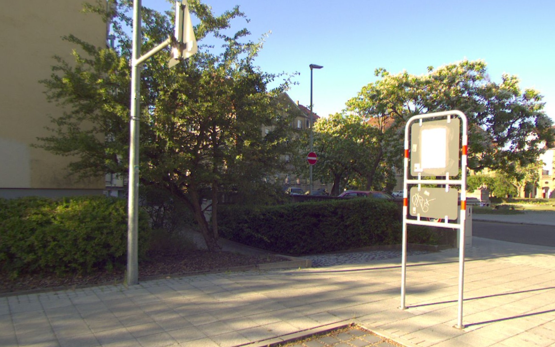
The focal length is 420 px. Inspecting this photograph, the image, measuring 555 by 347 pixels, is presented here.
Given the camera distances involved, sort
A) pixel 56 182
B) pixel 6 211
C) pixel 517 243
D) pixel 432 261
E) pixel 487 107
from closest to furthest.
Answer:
1. pixel 6 211
2. pixel 56 182
3. pixel 432 261
4. pixel 517 243
5. pixel 487 107

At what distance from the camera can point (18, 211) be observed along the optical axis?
562 cm

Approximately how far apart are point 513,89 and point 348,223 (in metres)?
19.1

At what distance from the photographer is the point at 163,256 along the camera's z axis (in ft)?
22.4

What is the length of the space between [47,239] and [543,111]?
2969 cm

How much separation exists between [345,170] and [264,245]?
34.0 m

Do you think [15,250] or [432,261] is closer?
[15,250]

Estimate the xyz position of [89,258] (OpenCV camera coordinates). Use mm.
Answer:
(-2547, 1104, 5563)

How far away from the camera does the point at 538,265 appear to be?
318 inches

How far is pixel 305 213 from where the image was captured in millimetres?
13737

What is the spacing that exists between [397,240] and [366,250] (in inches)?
45.7

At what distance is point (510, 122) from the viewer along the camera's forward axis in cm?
3035

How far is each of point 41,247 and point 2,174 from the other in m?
2.64

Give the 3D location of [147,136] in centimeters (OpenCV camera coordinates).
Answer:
(-213, -58, 688)

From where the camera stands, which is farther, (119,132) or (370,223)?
(370,223)

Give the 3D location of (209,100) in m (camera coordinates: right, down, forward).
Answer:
(-0.97, -0.99, 5.99)

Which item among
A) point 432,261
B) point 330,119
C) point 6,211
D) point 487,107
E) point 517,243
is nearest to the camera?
point 6,211

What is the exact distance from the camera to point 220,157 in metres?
6.75

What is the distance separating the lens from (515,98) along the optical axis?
87.4 ft

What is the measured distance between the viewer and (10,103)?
727 centimetres

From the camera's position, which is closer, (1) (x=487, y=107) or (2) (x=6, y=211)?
(2) (x=6, y=211)

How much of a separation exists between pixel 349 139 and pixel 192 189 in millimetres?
33341

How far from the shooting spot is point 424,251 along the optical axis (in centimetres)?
962
